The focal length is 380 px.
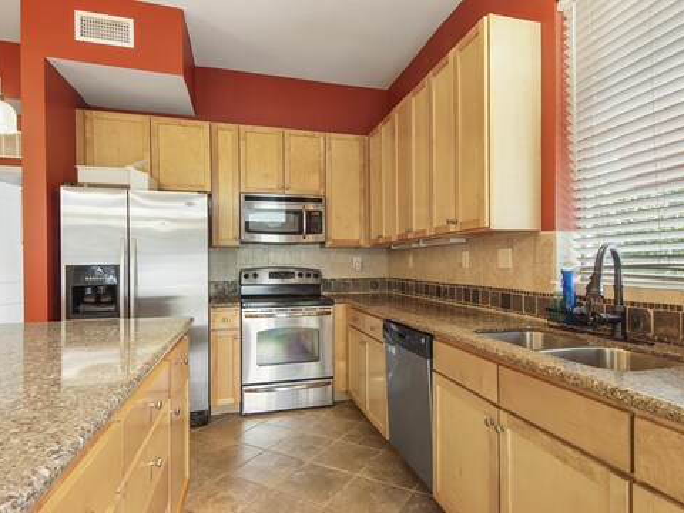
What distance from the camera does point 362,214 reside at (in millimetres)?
3637

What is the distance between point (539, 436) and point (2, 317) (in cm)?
465

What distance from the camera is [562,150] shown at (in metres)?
1.87

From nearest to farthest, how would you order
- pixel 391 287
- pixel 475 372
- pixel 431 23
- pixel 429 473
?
pixel 475 372 → pixel 429 473 → pixel 431 23 → pixel 391 287

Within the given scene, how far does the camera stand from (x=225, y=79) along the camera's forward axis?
360cm

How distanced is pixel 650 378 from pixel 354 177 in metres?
2.97

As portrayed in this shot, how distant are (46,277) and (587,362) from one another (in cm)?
305

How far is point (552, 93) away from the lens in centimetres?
187

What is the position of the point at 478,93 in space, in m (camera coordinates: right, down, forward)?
(0.70, -0.84, 1.92)

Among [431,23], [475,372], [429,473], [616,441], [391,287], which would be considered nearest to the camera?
[616,441]

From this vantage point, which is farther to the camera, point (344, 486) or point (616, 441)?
point (344, 486)

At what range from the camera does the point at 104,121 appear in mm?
3086

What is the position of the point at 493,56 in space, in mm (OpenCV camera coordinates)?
(758, -995, 1856)

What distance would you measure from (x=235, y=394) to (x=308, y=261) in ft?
4.49

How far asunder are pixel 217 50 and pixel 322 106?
41.4 inches

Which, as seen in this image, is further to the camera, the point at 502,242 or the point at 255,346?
the point at 255,346

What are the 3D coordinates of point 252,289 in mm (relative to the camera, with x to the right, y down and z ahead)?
(-814, 311, 3558)

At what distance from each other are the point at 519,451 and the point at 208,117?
3482 millimetres

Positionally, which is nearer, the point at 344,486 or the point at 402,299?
the point at 344,486

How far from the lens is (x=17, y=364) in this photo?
3.64 ft

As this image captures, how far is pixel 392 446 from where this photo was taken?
236 cm

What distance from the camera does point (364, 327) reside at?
9.30 ft

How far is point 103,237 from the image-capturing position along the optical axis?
2.61 metres
